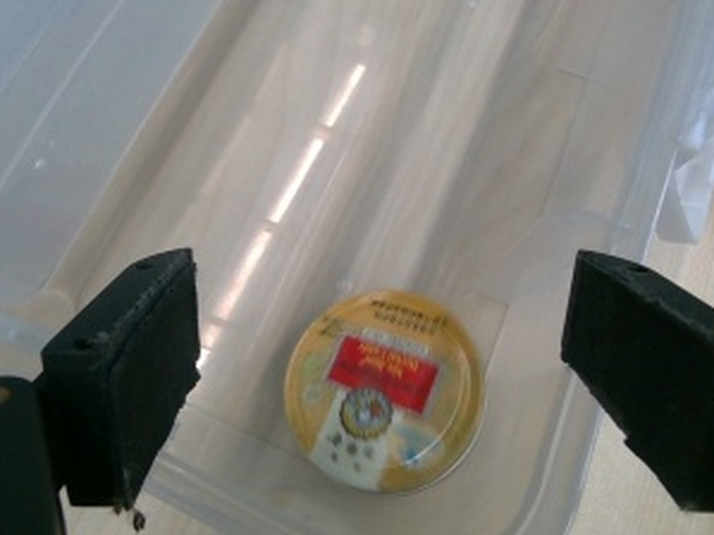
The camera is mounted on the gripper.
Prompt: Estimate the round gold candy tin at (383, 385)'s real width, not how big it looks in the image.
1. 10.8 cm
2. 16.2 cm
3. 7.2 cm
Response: 3

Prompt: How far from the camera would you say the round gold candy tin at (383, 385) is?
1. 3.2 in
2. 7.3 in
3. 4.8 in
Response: 2

